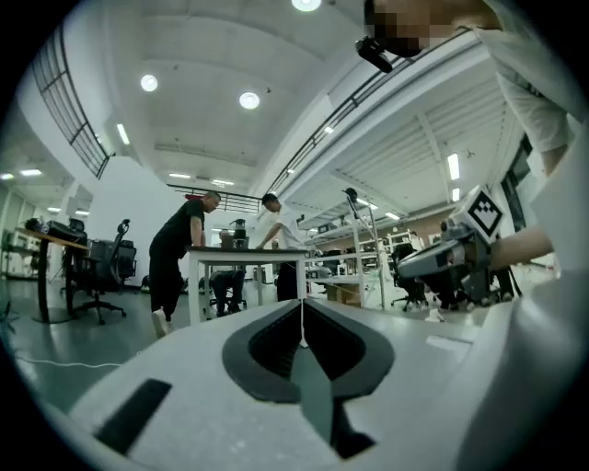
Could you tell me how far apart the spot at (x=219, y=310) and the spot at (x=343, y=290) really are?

178.3 cm

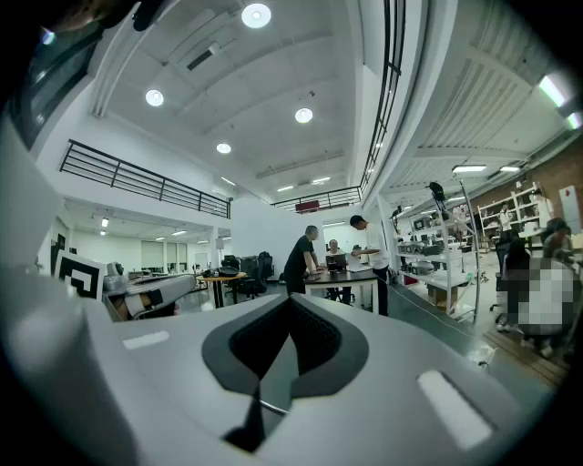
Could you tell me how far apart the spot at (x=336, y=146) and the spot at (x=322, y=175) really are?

236.0 cm

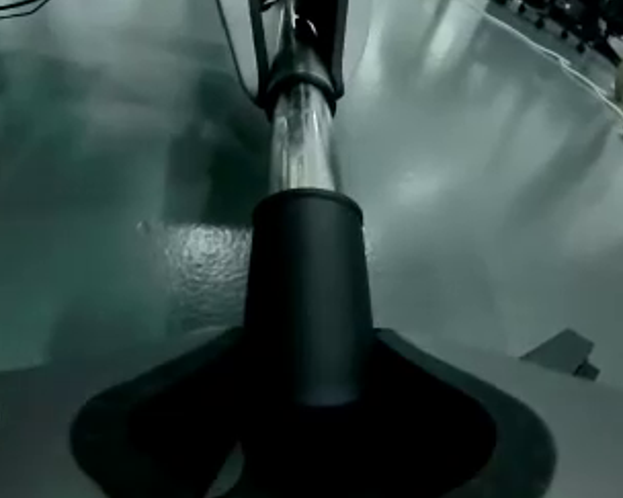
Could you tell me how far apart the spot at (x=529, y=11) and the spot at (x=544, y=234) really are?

236.7 cm

